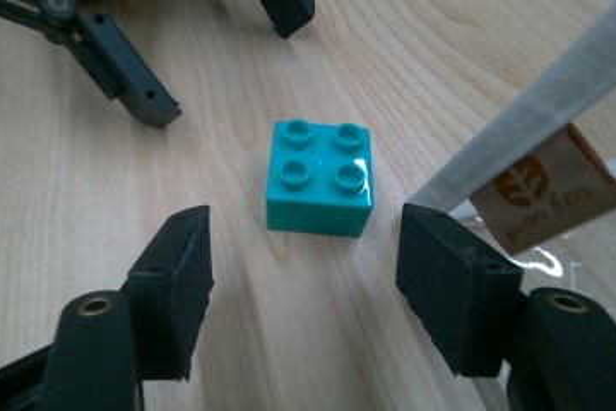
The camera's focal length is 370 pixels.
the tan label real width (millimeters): 17
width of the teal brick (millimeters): 30
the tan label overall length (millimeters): 29
